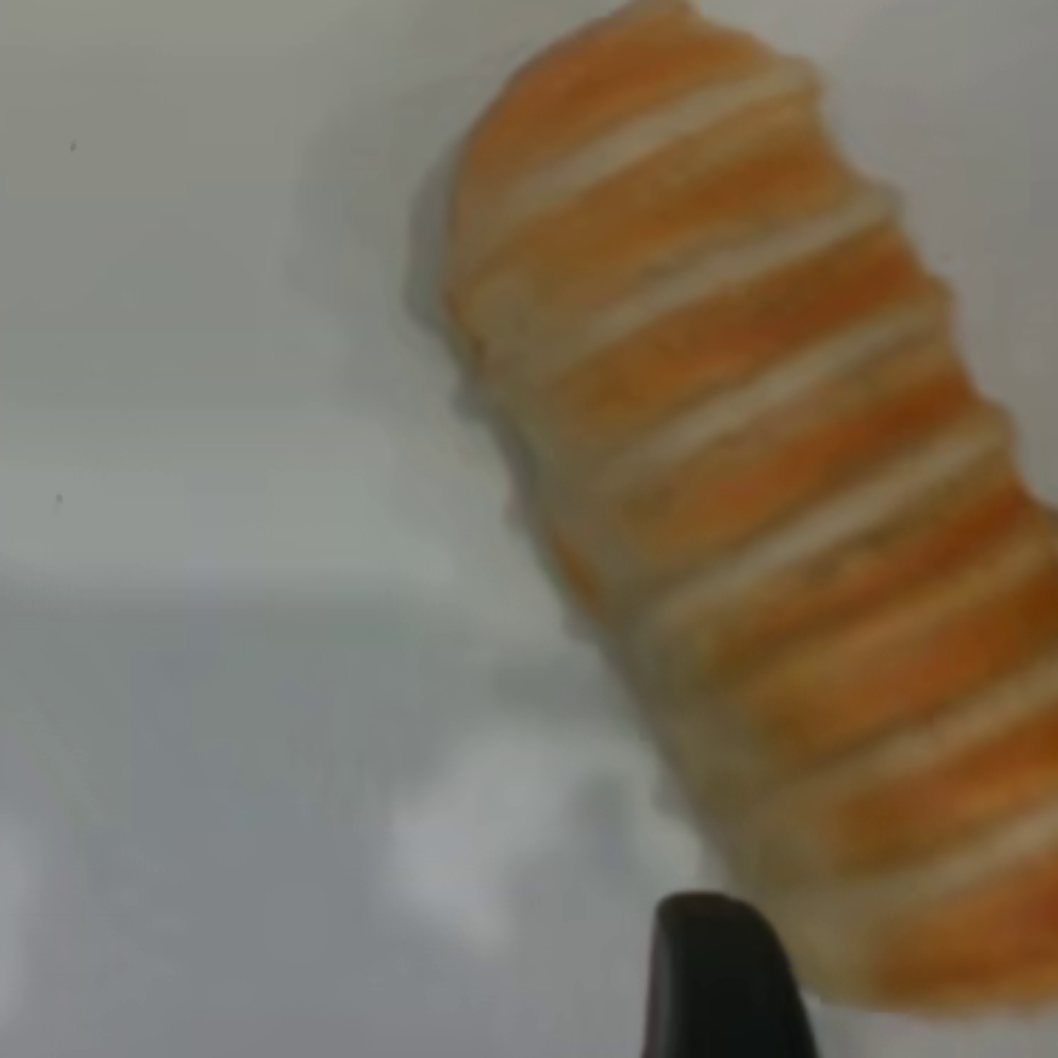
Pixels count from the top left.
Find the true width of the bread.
2.5 inches
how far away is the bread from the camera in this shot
8.8 inches
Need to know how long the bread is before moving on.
5.6 inches
